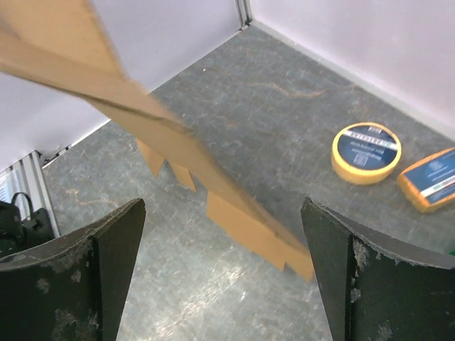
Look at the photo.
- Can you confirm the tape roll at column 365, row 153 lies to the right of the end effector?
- Yes.
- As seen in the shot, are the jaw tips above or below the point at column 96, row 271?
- Above.
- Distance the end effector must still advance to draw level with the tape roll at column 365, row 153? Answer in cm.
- 23.6 centimeters.
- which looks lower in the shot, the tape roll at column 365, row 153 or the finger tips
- The finger tips.
